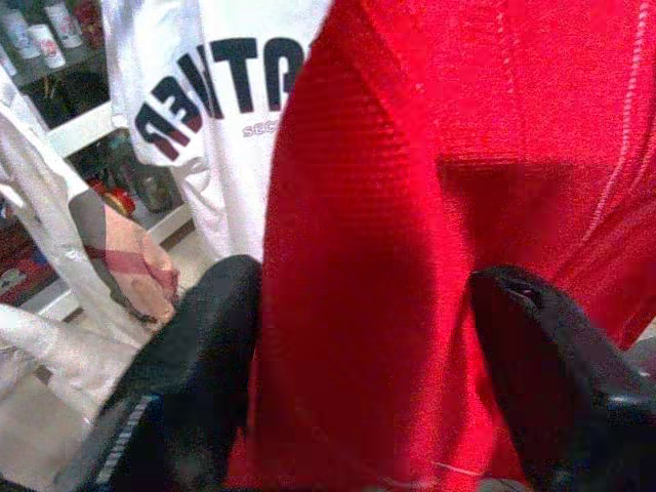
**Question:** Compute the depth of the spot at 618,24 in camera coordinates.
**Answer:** about 8.0 centimeters

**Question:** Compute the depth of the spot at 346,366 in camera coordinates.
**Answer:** about 8.4 centimeters

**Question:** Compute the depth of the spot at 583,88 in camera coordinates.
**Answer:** about 7.9 centimeters

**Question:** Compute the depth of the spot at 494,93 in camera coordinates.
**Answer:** about 7.4 centimeters

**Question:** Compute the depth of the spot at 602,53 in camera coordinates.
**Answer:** about 8.1 centimeters

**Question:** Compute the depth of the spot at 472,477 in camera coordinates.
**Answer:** about 12.0 centimeters

